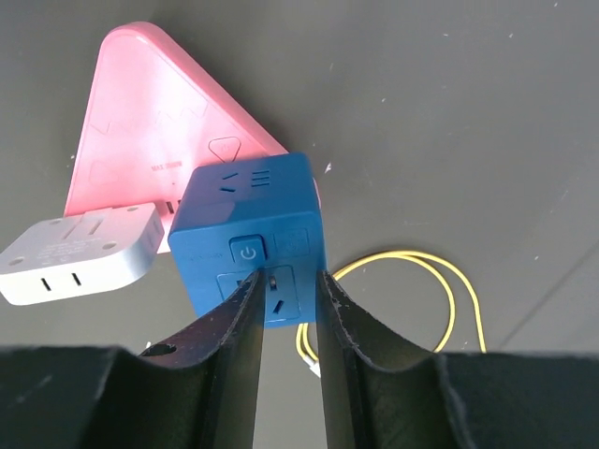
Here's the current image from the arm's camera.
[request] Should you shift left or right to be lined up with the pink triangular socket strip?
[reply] Left
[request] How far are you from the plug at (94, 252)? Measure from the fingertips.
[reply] Roughly 82 millimeters
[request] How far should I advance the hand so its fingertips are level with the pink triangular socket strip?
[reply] Roughly 70 millimeters
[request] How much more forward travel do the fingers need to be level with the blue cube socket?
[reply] Roughly 12 millimeters
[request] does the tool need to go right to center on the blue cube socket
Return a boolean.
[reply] False
